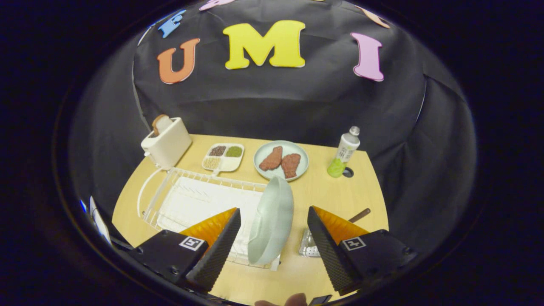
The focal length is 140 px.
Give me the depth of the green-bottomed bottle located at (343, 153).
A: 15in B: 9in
A

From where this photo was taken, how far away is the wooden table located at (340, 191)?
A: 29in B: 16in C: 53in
B

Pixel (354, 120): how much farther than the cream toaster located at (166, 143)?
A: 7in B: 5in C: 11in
A

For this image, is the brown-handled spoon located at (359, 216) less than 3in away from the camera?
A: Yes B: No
B

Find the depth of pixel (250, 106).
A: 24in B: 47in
A

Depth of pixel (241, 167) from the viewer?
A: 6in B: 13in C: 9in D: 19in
D

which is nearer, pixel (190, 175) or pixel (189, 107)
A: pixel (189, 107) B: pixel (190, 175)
B

